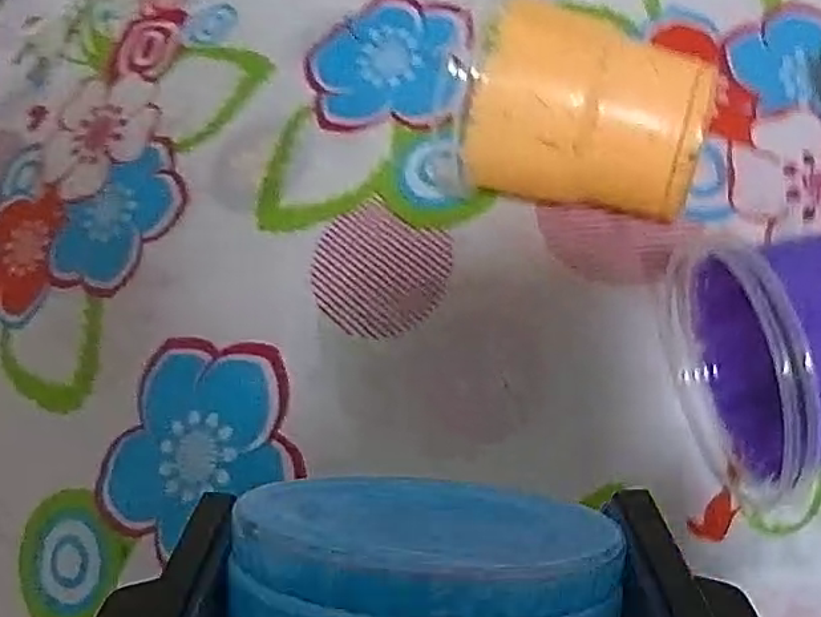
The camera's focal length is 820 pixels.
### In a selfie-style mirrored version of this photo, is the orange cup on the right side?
no

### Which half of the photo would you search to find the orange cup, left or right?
right

